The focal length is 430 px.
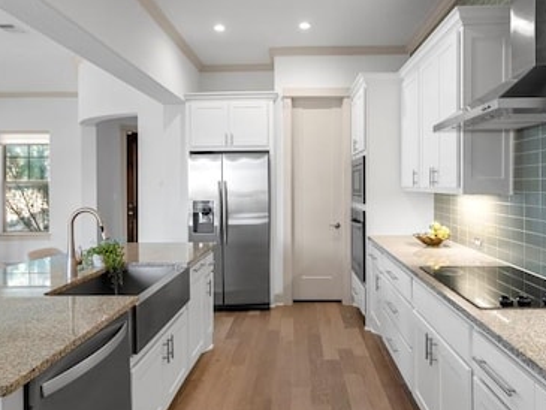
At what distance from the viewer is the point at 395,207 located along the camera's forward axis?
12.9ft

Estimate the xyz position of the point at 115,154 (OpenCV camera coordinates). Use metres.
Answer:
(-2.59, -0.83, 7.24)

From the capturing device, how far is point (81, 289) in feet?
7.75

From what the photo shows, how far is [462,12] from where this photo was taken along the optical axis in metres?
2.43

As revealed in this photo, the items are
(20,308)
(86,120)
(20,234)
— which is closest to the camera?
(20,308)

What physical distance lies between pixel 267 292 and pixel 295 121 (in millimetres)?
1991

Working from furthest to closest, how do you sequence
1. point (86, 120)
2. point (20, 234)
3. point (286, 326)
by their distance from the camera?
point (20, 234), point (86, 120), point (286, 326)

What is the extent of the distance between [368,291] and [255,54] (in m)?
3.04

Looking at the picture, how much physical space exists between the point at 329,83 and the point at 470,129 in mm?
2688

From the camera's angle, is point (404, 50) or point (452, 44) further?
point (404, 50)

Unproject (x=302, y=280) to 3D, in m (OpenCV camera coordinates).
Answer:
(0.37, 0.89, 5.05)

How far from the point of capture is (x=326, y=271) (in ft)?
16.6

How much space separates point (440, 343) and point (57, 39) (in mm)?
2908

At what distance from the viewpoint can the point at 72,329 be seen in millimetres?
1466

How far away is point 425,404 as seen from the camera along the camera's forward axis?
2.26 metres

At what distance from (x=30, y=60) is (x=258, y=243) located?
12.5 feet

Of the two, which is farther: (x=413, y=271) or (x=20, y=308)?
(x=413, y=271)

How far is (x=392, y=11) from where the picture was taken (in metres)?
3.84

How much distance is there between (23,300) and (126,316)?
45 cm

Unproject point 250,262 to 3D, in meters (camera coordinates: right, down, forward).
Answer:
(-0.23, 0.64, 4.77)

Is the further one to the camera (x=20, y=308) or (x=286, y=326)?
(x=286, y=326)

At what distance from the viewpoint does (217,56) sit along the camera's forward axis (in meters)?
5.16

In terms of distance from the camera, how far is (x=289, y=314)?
4591 millimetres
